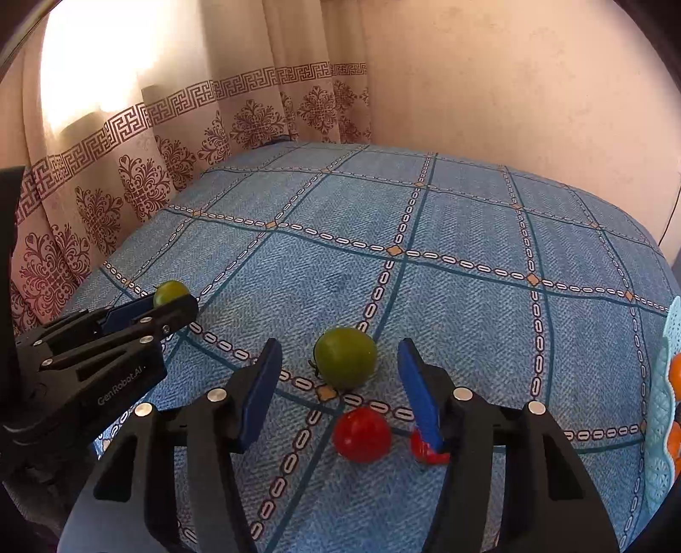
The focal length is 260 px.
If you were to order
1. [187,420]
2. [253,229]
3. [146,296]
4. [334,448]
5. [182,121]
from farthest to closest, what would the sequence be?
[182,121]
[253,229]
[146,296]
[334,448]
[187,420]

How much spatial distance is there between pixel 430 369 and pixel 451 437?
1.23 inches

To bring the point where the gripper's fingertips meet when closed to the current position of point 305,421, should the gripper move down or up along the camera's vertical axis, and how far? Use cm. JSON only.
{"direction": "down", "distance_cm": 4.3}

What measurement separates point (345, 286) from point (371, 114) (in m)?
0.999

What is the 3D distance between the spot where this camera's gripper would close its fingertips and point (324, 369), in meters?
0.014

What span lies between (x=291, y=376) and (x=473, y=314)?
13.0 centimetres

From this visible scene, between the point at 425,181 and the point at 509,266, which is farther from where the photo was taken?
the point at 425,181

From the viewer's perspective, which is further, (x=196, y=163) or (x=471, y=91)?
(x=471, y=91)

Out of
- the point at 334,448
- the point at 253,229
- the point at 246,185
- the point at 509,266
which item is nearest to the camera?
the point at 334,448

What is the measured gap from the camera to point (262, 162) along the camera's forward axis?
40.1 cm

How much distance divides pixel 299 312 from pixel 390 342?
67 millimetres

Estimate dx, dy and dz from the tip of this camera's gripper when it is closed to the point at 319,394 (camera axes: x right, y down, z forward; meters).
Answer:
(-0.012, 0.030, 0.012)

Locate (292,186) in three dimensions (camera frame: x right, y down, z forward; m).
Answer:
(-0.057, -0.116, 0.309)

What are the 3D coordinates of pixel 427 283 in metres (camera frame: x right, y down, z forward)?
(0.068, 0.003, 0.190)

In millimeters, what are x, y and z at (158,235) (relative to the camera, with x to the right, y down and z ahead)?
(-234, -58, 279)

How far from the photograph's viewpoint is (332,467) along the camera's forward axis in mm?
110

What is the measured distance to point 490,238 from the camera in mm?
215

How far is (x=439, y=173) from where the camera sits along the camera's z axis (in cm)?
32.0

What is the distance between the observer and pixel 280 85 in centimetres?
49.6

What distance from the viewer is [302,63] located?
51.4 centimetres

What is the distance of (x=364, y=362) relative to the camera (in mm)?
130

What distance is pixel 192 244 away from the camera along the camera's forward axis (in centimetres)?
25.4

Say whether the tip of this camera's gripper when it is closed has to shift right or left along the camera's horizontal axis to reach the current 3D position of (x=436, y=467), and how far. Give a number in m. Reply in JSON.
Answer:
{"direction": "right", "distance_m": 0.050}

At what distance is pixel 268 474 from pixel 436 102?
108.8cm

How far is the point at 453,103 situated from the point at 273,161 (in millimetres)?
778

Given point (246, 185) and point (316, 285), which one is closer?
point (316, 285)

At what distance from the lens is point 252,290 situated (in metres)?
0.199
